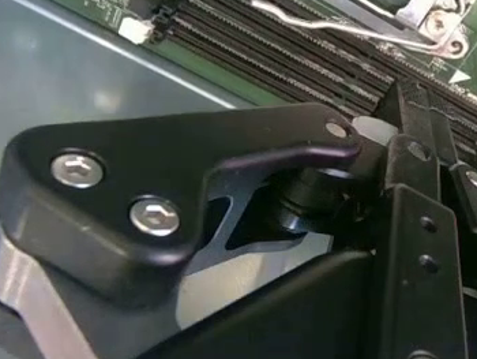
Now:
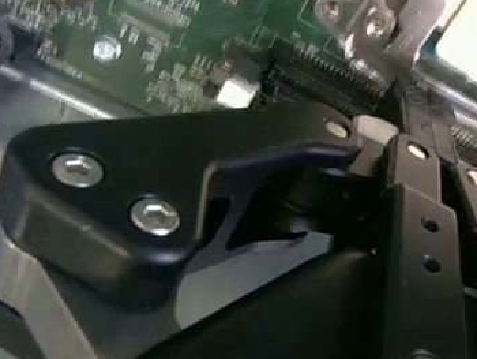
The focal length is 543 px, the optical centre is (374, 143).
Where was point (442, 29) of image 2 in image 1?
out of view
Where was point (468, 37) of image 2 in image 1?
out of view
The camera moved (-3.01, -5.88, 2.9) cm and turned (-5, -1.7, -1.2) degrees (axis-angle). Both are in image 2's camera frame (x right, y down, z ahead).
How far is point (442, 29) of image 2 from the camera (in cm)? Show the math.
In image 1: out of view, so can't triangulate
Estimated depth: about 14.6 cm
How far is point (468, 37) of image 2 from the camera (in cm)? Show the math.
In image 1: out of view, so can't triangulate
Estimated depth: about 14.6 cm
